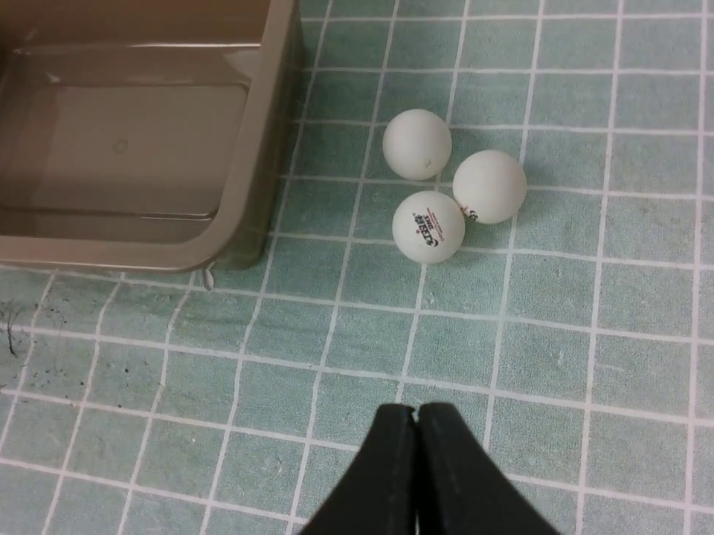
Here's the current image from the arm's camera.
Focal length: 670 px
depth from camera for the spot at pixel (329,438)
roughly 370mm
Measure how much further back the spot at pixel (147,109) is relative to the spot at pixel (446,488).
roughly 397mm
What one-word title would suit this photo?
Tabletop
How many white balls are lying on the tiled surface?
Three white balls
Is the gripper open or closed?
Closed, or very nearly
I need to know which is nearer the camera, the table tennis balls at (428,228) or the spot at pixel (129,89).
the table tennis balls at (428,228)
